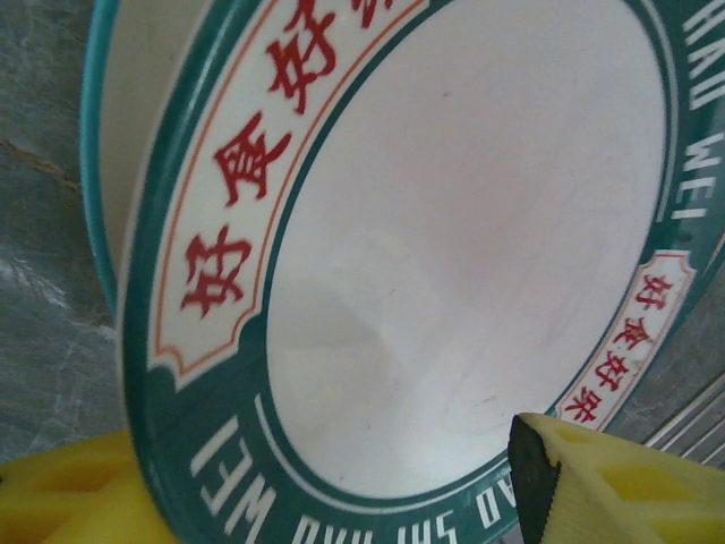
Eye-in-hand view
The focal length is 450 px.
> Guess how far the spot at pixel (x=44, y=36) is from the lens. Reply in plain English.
In this image, the depth of the spot at pixel (x=44, y=36) is roughly 81 mm.
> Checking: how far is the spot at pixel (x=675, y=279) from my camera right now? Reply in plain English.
The spot at pixel (x=675, y=279) is at a depth of 150 mm.
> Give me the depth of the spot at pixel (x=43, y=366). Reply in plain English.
The spot at pixel (x=43, y=366) sits 107 mm from the camera.
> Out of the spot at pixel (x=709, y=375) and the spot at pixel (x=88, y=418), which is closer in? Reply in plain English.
Weighing the spot at pixel (x=709, y=375) against the spot at pixel (x=88, y=418) for camera distance, the nearer is the spot at pixel (x=88, y=418).
